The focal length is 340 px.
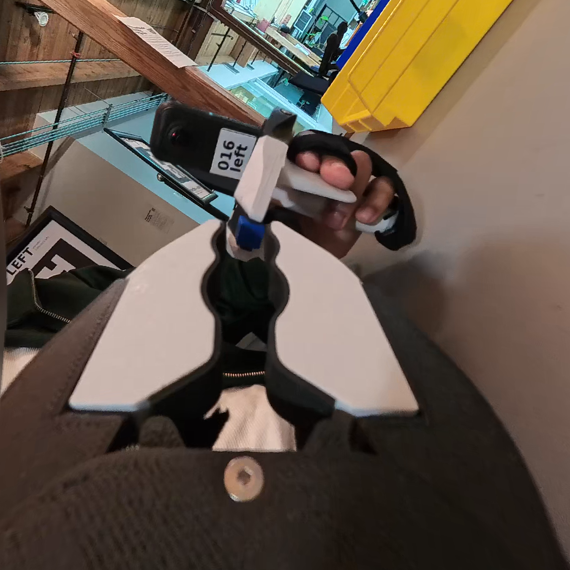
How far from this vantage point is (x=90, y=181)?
407.9cm

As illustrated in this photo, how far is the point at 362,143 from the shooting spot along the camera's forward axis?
582 millimetres

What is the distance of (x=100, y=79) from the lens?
417.3 centimetres

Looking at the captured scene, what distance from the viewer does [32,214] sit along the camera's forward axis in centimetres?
436.6

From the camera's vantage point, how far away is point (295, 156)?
0.626 feet

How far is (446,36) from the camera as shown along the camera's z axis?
1.235 feet

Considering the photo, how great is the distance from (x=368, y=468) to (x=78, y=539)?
41mm

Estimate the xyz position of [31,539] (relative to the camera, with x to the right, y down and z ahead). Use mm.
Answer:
(-33, 32, 45)

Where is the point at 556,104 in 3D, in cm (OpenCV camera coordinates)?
(16.8, -11.6, 22.2)

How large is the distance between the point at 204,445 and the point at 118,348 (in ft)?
0.796

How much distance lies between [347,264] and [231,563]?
32.0 cm

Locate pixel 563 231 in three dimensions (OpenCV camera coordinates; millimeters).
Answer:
(126, -27, 171)

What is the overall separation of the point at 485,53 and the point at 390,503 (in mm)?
456

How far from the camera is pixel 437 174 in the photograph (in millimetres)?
301

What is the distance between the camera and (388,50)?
37.4cm

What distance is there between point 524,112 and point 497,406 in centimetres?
20.9

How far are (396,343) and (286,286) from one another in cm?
3.1

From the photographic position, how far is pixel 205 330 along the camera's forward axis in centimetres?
8.1
